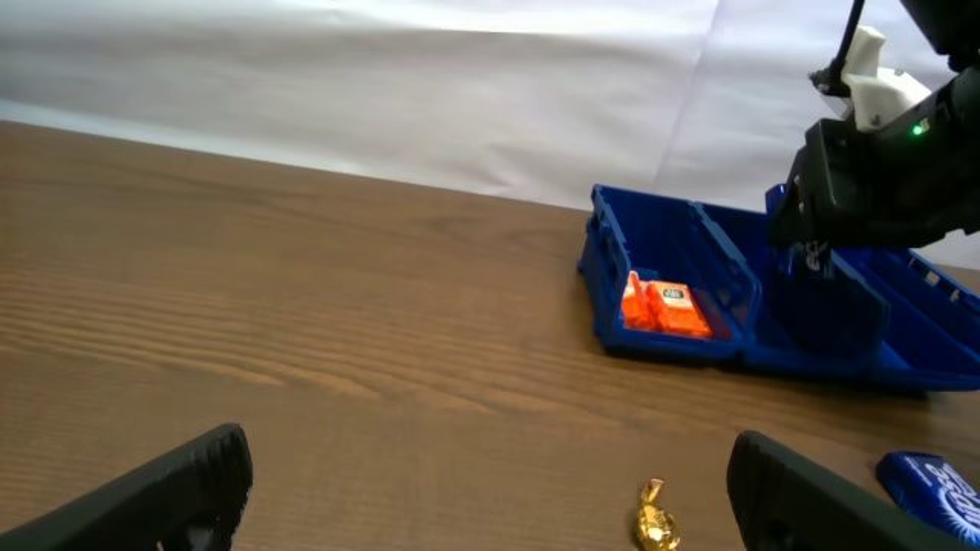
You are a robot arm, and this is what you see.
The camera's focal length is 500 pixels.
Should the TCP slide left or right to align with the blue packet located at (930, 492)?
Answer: Right.
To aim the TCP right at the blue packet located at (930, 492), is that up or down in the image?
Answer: Down.
